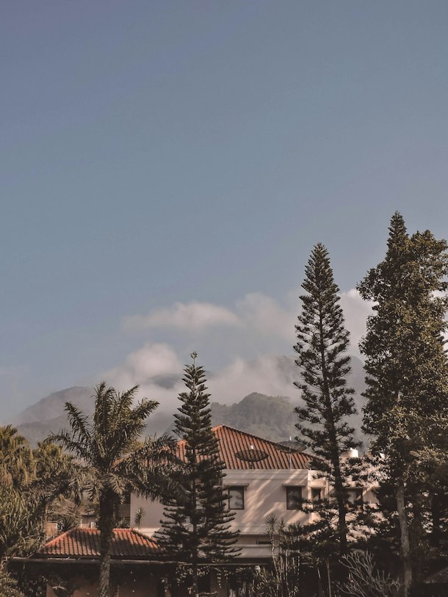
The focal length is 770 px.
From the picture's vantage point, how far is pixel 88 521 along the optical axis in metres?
47.6

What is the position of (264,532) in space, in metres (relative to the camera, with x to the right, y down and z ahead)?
(1.90, 11.22, 37.00)

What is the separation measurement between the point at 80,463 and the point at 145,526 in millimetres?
10480

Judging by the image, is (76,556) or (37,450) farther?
(37,450)

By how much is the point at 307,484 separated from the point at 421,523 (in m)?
12.6

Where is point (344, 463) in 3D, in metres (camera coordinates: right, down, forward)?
(4.73, 6.54, 30.69)

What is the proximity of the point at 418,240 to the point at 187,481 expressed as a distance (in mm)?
12816

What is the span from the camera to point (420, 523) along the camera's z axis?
83.0 ft

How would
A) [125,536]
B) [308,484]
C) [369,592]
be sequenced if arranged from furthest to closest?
[308,484] > [125,536] > [369,592]

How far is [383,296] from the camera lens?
29397 mm

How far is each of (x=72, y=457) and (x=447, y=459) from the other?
45.5 feet

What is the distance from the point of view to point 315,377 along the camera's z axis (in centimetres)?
3177

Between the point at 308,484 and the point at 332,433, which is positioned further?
the point at 308,484

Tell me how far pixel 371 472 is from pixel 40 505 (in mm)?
12632

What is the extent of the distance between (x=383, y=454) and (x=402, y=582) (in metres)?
4.60

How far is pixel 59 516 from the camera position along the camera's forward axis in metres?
41.5

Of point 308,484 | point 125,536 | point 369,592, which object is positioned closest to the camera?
point 369,592

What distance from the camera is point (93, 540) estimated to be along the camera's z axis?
3182 centimetres

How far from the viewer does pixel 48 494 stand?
27122 millimetres

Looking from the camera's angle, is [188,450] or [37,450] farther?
[37,450]

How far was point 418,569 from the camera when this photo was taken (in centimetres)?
2687

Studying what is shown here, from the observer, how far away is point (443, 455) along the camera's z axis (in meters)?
21.4

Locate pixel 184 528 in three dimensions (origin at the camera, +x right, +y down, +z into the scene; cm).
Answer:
(-150, 876, 2934)
